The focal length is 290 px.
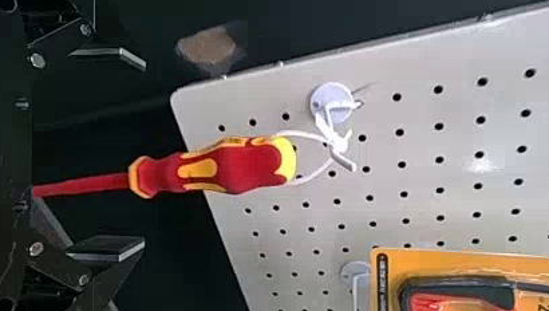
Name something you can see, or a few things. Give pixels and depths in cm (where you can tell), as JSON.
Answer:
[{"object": "soft white tie", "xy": [338, 144]}, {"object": "hook", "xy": [331, 106], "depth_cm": 22.5}, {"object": "thin red shaft", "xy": [81, 185], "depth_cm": 19.0}, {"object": "red-and-yellow screwdriver", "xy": [221, 168], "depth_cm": 15.5}]

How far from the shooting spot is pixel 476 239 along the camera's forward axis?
260 mm

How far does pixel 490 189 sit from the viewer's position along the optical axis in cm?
23.8

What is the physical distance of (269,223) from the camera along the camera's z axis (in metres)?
0.290

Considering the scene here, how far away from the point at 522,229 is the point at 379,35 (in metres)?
0.208

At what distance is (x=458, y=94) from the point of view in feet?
0.694

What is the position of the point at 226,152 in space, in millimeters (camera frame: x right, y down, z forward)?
(-25, -2, 156)

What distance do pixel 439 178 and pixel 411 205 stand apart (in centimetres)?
3.4

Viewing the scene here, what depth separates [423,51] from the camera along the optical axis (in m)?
0.204

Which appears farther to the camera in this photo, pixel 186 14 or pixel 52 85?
pixel 52 85

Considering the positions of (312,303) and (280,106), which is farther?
(312,303)

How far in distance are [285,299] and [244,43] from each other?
279mm

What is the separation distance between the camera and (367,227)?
0.273 metres

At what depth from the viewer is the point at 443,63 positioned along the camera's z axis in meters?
0.205

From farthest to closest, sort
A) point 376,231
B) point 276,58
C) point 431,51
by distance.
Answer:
point 376,231 → point 276,58 → point 431,51

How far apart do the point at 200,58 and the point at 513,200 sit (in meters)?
0.296

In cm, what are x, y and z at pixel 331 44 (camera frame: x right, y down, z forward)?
(4.6, -9.0, 23.6)

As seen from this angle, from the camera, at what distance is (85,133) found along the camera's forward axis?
1.069 feet
